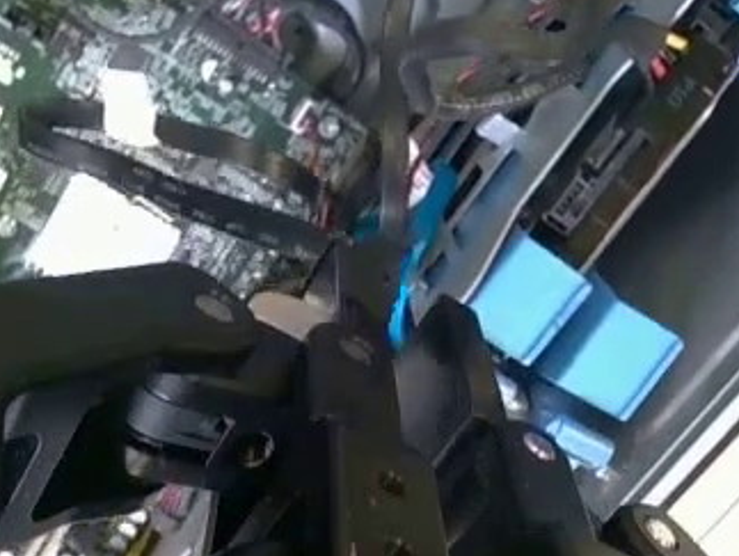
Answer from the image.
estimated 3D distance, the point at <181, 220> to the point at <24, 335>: 258 mm
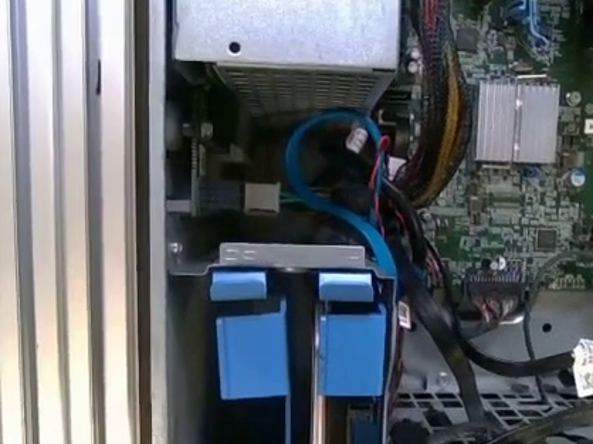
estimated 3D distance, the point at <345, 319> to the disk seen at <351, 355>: 11 mm
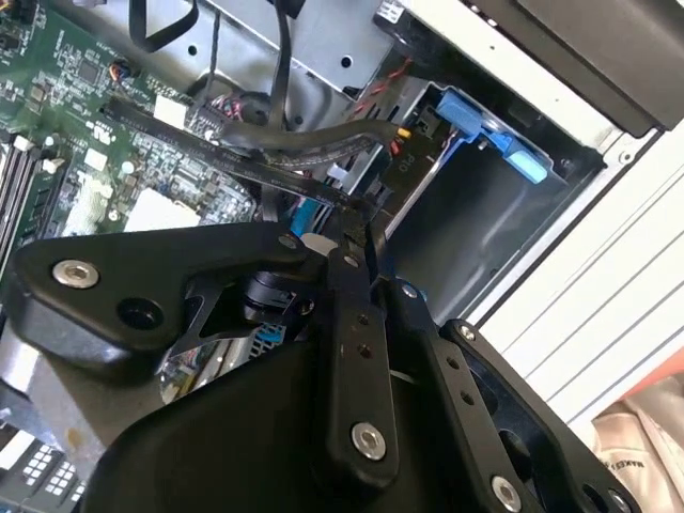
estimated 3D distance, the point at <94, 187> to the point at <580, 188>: 306 mm
